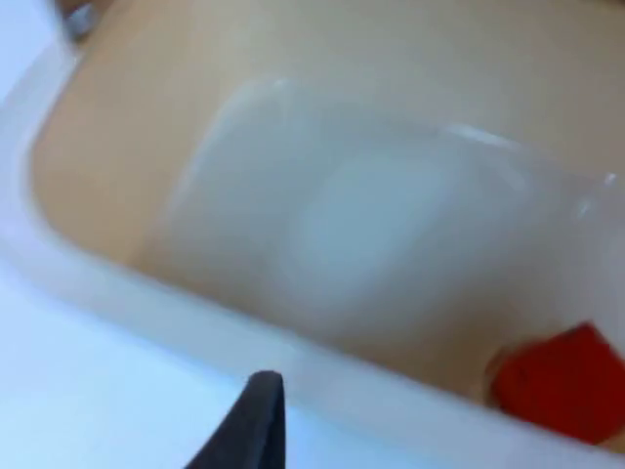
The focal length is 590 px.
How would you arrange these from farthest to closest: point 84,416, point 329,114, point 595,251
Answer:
point 329,114 → point 595,251 → point 84,416

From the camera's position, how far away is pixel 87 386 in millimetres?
352

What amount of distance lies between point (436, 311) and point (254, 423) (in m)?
0.290

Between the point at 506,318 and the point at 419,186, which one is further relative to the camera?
the point at 419,186

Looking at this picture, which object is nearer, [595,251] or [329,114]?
[595,251]

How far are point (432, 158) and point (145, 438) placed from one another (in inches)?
10.22

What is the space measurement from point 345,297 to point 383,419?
176 millimetres

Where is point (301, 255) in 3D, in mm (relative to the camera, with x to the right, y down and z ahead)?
(-7, 3, 387)

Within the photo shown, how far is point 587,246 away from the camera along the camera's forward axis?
0.384 metres

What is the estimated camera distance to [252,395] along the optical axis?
10.2 centimetres

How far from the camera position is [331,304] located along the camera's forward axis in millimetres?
372

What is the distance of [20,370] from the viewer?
347mm

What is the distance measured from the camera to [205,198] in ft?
1.334

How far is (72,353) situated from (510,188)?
298 mm

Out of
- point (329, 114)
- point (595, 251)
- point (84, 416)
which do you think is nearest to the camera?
point (84, 416)

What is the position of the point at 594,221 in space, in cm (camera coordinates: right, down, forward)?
(18.4, -2.0, 39.2)

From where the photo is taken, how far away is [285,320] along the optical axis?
36.9 cm

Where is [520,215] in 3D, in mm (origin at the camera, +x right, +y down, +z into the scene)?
(138, -24, 396)

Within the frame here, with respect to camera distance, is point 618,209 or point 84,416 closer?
point 84,416

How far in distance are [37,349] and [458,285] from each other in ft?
0.842

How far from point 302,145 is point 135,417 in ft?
0.700

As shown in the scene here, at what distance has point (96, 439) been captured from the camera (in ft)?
1.110

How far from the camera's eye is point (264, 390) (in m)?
0.104
